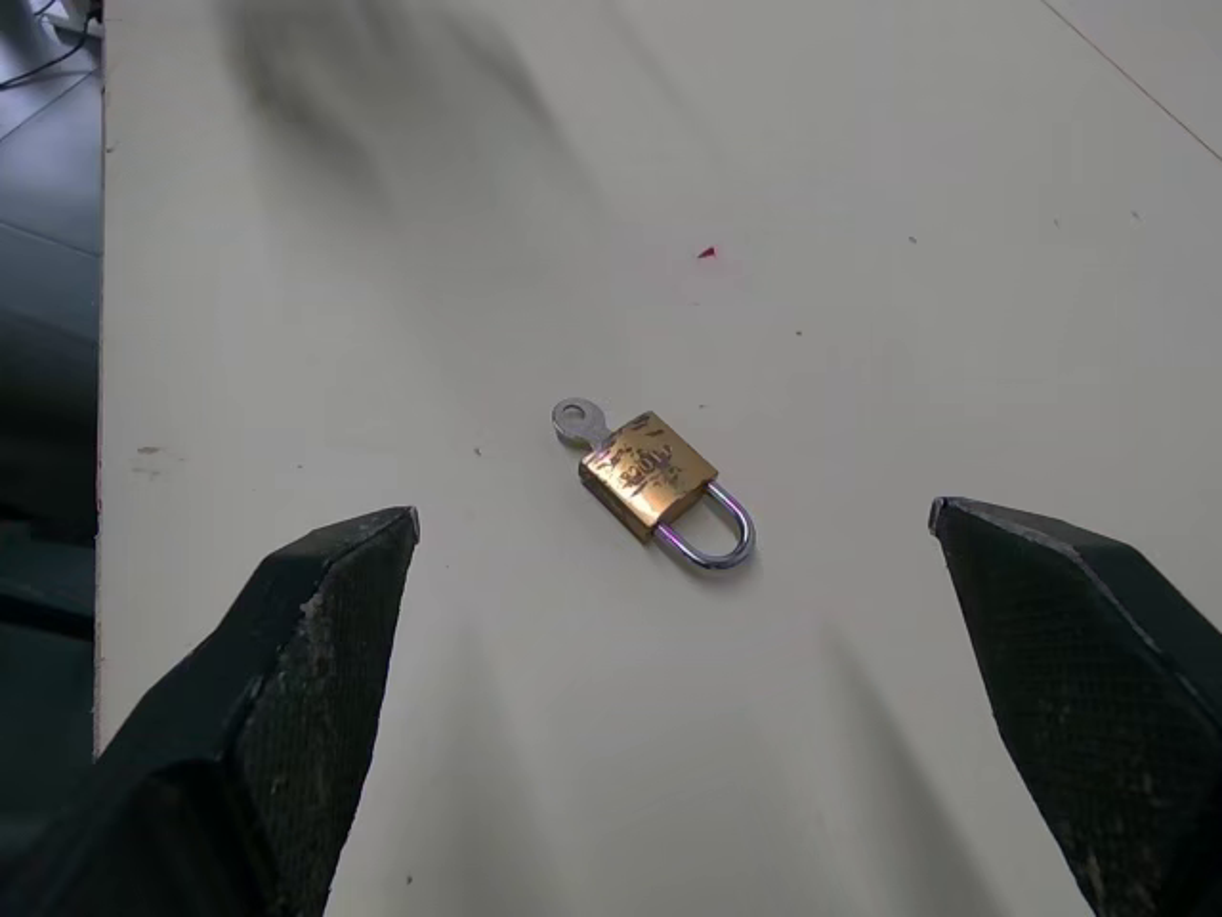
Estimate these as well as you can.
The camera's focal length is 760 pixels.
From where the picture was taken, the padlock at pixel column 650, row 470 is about 174 millimetres away.
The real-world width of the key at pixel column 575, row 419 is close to 12 millimetres.
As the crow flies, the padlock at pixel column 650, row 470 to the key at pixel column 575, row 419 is 24 millimetres.
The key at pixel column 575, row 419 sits 185 millimetres from the camera.
